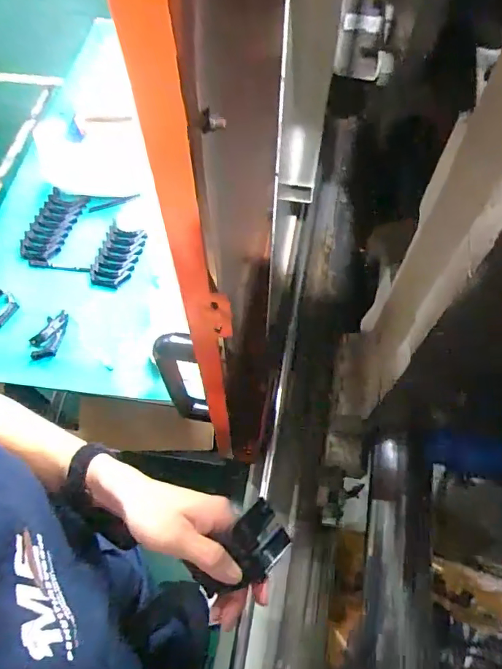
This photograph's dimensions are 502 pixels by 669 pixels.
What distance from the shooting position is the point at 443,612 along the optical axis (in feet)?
3.965

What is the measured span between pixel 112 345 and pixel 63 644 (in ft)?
2.232

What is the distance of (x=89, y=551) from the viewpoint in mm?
444

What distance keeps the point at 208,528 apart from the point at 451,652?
1.135 meters

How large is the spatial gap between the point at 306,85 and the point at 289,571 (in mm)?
570

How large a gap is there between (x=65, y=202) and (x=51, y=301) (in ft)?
0.850

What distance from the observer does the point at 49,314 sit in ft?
3.179

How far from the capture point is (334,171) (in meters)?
0.828

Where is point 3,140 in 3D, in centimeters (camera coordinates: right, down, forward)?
(-117.2, -91.9, 224.5)

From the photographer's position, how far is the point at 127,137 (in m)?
1.115

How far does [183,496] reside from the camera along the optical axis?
40.2 cm

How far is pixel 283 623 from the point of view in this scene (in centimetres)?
57.4

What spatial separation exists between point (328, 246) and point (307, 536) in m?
0.466

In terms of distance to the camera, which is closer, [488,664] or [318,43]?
[318,43]

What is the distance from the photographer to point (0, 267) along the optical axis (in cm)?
100.2

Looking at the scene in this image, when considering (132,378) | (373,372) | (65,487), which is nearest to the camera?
(65,487)

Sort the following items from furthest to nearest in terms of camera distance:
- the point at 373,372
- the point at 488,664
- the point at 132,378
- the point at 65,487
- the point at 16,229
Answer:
the point at 488,664 → the point at 16,229 → the point at 132,378 → the point at 373,372 → the point at 65,487

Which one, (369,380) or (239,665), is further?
(369,380)

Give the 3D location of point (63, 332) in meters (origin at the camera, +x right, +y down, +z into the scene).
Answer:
(-0.377, -0.003, 0.951)

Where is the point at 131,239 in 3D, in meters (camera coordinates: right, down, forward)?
(-0.266, -0.213, 1.055)

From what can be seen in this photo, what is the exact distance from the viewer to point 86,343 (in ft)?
3.122

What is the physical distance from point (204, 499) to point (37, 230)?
0.873 m

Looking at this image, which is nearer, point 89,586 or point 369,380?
point 89,586
